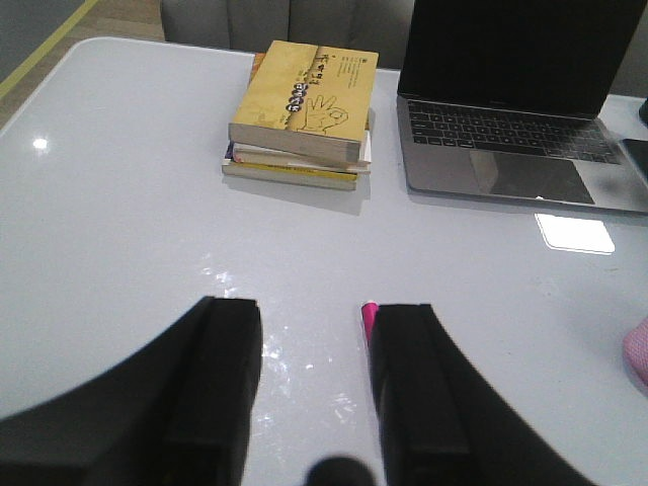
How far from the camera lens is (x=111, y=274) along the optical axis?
0.45m

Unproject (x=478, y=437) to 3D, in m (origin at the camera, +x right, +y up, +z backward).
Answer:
(0.022, -0.030, -0.070)

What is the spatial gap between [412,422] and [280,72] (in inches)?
23.21

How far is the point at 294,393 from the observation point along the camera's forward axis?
1.277 ft

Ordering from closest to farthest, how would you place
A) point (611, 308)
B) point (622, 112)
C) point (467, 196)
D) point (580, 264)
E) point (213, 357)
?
point (213, 357), point (611, 308), point (580, 264), point (467, 196), point (622, 112)

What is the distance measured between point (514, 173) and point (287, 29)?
0.61 metres

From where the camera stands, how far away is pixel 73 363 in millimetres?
387

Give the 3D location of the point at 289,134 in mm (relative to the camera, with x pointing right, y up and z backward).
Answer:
(-38, 92, -532)

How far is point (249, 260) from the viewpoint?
479mm

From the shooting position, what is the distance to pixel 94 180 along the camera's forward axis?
1.754 feet

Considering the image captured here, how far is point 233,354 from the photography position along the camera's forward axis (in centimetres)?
9.5

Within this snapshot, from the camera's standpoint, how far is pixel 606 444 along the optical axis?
387 millimetres

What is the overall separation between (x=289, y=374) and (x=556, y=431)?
21.3 cm

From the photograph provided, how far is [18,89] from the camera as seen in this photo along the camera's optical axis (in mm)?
1923

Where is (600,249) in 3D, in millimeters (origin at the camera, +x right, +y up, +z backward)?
(300, -32, -544)

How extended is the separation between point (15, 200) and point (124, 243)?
12.6cm

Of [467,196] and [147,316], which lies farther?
[467,196]

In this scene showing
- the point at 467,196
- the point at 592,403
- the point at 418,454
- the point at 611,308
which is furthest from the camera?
the point at 467,196

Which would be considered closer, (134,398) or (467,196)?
(134,398)

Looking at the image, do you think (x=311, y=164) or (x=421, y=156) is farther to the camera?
(x=421, y=156)

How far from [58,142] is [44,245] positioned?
0.531 feet

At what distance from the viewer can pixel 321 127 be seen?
0.54 metres

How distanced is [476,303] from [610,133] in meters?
0.43
